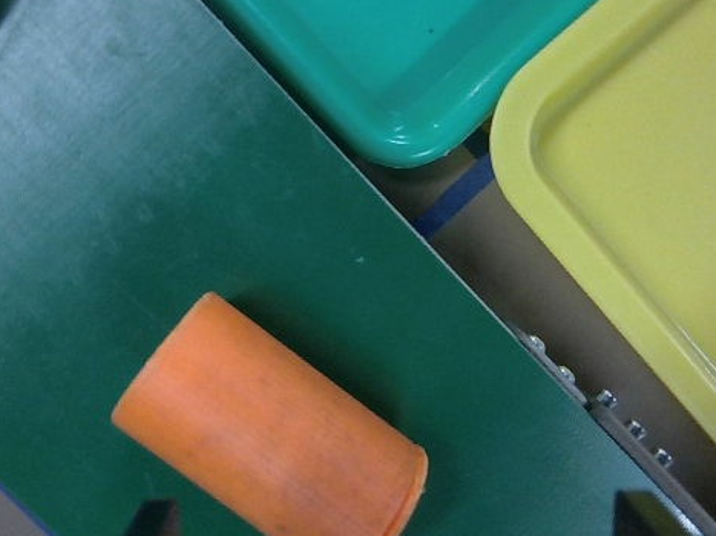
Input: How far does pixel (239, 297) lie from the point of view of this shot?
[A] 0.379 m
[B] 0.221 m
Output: B
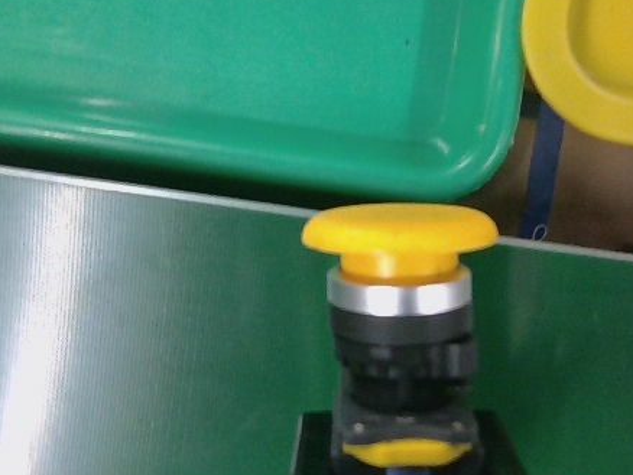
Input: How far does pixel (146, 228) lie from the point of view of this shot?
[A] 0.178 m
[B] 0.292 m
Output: A
